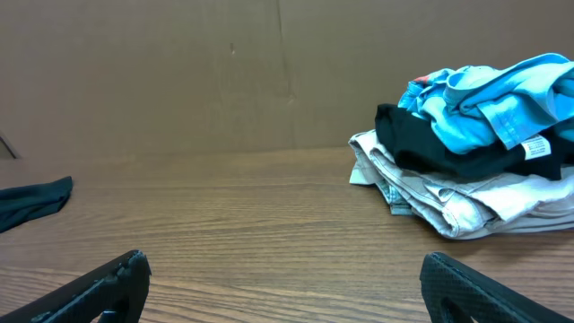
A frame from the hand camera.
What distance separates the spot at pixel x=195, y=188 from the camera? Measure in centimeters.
approximately 54.1 cm

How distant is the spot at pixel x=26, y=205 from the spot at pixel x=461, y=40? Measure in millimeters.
approximately 819 mm

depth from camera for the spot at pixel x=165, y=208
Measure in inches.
approximately 19.4 in

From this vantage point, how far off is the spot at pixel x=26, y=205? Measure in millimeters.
approximately 520 mm

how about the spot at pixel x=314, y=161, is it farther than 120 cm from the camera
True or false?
false

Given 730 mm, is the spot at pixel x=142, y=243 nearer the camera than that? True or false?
true

